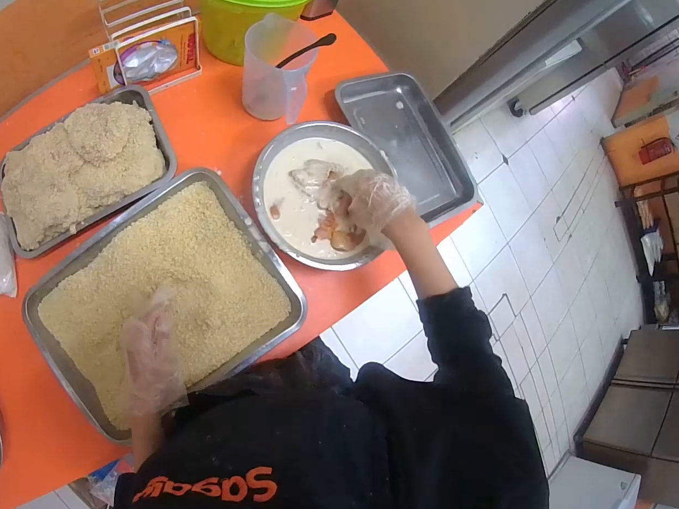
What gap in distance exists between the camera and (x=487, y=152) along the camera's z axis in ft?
6.166

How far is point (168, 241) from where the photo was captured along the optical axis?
0.456m

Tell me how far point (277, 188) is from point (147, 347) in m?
0.295

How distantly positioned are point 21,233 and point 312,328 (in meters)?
0.494

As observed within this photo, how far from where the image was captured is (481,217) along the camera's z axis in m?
1.760

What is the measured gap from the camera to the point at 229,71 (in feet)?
1.740

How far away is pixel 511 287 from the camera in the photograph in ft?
5.961

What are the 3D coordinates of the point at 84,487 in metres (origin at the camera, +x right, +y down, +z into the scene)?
(-0.414, 0.407, 0.344)

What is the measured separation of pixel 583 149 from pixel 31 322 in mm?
3827

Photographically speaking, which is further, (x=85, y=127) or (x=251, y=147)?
(x=251, y=147)

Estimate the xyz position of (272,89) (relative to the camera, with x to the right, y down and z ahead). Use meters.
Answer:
(-0.098, -0.266, 0.487)

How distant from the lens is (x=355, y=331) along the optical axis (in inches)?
57.56

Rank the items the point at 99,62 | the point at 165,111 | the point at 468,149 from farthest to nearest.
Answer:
the point at 468,149
the point at 165,111
the point at 99,62

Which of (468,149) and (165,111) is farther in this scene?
(468,149)

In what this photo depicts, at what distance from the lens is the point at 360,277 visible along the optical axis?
571 millimetres

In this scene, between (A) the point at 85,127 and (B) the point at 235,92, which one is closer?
(A) the point at 85,127

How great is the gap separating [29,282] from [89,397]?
0.252m

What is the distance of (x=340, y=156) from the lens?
54.3 centimetres

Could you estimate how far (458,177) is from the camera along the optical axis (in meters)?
0.649

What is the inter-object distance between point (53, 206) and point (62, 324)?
7.22 inches

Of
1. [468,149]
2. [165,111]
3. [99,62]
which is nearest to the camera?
[99,62]

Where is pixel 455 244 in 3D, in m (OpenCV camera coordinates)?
(0.610, -0.055, 1.696)

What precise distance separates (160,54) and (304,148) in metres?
0.302
